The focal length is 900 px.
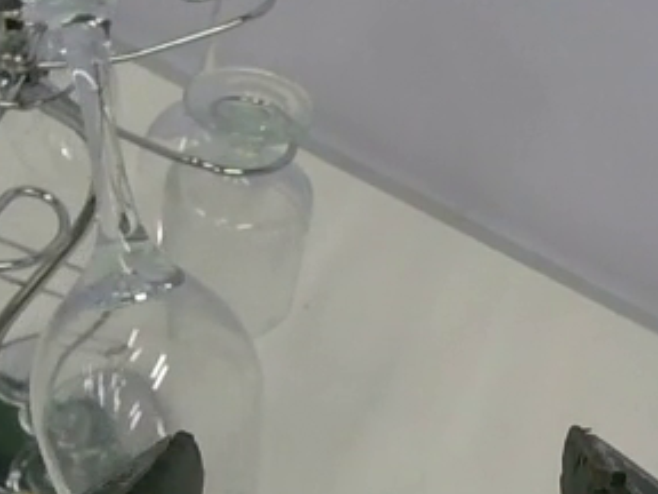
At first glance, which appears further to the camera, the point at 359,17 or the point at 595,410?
the point at 359,17

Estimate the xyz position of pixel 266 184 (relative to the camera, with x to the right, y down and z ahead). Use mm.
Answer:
(-26, -26, 390)

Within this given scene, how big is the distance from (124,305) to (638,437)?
0.56 meters

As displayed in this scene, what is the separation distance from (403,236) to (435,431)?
0.20m

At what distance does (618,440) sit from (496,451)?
0.11 m

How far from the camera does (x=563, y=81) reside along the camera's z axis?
0.74m

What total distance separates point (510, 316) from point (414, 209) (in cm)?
14.1

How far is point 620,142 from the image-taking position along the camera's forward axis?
2.446 feet

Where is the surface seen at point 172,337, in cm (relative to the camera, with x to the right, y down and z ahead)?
(-4.9, 2.9, 28.8)

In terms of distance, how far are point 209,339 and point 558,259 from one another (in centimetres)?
60.8

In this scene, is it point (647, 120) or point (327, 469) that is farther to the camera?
point (647, 120)

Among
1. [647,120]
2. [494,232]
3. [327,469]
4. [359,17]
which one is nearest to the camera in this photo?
[327,469]

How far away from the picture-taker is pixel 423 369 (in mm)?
732

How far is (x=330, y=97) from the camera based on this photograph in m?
0.86

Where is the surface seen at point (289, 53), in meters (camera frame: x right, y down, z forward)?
(-0.035, -0.177, 0.857)

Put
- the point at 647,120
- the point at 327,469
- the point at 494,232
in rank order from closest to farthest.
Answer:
1. the point at 327,469
2. the point at 647,120
3. the point at 494,232

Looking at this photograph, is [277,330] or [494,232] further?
[494,232]

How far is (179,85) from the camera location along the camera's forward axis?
89.9 cm

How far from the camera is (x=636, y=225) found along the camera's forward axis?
787 millimetres

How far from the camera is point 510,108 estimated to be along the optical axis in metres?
0.78

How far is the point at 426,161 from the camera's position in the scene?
0.86 meters

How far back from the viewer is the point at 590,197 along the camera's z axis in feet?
2.60

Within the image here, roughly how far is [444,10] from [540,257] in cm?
24.7
